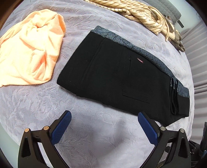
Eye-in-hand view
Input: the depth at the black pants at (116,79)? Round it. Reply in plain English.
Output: The camera is separated from the black pants at (116,79) by 17 centimetres.
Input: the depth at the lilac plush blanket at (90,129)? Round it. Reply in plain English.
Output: The camera is separated from the lilac plush blanket at (90,129) by 15 centimetres.
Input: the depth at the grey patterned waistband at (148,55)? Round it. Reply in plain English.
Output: The camera is separated from the grey patterned waistband at (148,55) by 21 centimetres.
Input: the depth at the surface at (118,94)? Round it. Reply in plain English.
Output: The camera is separated from the surface at (118,94) by 16 centimetres.
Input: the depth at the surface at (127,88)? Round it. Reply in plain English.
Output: The camera is separated from the surface at (127,88) by 17 centimetres.
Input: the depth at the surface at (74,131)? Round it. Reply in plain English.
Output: The camera is separated from the surface at (74,131) by 14 centimetres.
